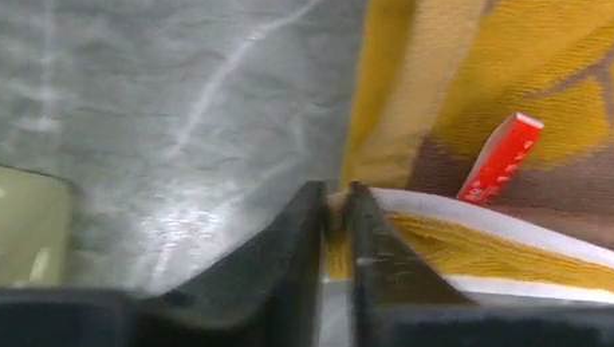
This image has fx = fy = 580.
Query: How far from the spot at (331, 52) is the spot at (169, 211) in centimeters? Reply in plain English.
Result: Roughly 6 cm in a straight line.
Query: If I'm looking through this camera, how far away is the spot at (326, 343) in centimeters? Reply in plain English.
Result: It's 19 cm away.
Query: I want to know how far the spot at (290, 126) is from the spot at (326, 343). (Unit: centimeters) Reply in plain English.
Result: Approximately 7 cm.
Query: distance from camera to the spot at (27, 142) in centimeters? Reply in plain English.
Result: The camera is 16 cm from the spot at (27, 142).
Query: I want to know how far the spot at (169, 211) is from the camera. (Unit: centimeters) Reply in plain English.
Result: About 17 cm.
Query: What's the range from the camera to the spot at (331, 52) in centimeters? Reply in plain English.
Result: Its depth is about 16 cm.
